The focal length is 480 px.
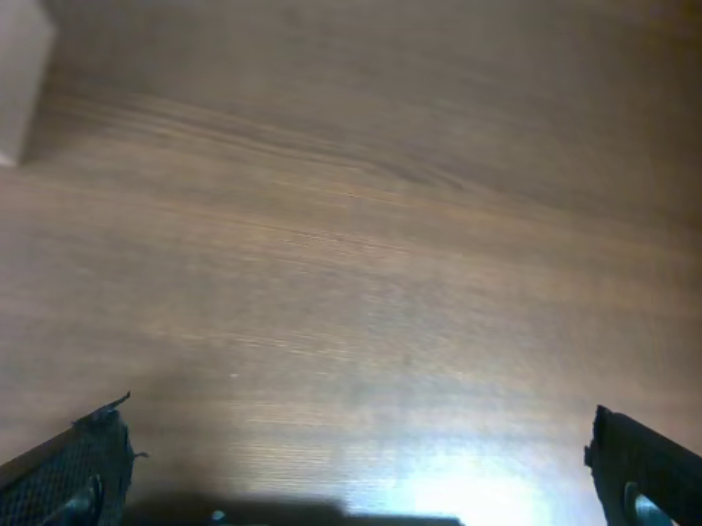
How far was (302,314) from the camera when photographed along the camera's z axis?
1.410 feet

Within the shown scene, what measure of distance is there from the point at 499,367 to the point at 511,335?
35mm

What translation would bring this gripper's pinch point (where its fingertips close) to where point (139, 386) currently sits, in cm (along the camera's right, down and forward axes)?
(-17.5, 6.6, 29.6)

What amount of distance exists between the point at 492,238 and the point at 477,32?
24.4 centimetres

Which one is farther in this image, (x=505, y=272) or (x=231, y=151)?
(x=505, y=272)

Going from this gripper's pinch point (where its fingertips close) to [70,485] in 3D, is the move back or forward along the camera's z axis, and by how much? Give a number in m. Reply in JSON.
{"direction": "back", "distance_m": 0.017}

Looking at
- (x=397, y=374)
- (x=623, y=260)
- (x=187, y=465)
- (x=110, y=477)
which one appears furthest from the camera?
(x=623, y=260)

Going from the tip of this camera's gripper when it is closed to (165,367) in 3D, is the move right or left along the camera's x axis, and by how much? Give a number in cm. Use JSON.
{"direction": "left", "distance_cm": 15.6}

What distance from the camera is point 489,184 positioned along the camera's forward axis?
49.8cm

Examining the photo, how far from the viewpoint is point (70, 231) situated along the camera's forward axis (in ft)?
1.320

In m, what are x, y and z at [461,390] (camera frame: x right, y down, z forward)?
(0.105, 0.121, 0.448)

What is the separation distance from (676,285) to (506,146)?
25.3 cm

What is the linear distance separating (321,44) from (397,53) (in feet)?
0.270

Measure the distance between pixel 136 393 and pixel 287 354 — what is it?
0.125 metres

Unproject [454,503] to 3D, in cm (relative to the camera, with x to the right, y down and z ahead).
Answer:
(9.4, 21.8, 42.6)

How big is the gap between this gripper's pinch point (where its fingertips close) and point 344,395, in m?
0.340

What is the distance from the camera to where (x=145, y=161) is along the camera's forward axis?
0.427 m

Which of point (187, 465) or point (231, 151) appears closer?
point (187, 465)

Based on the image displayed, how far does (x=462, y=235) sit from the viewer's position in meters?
0.479

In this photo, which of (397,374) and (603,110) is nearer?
(397,374)

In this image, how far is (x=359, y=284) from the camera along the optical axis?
446mm

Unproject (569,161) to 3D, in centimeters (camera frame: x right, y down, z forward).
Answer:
(24.7, -11.5, 52.7)

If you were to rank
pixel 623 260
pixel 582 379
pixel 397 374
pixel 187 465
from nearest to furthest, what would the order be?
pixel 187 465 → pixel 397 374 → pixel 582 379 → pixel 623 260

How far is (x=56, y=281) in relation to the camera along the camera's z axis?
0.393m

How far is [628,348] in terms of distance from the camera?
1.629 feet

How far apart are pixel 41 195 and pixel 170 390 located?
7.77 inches

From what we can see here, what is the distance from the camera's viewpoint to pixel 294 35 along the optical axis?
0.484 m
